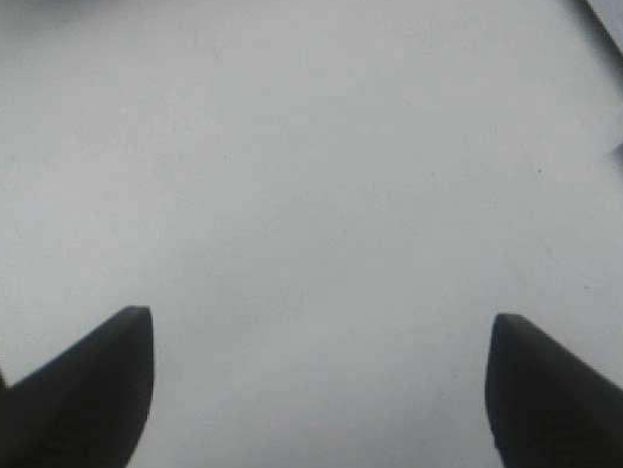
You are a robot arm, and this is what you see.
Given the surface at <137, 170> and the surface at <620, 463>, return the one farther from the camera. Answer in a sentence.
The surface at <137, 170> is deeper.

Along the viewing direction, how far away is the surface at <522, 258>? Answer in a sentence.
Its depth is about 29.9 centimetres.

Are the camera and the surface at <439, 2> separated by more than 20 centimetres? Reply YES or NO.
YES

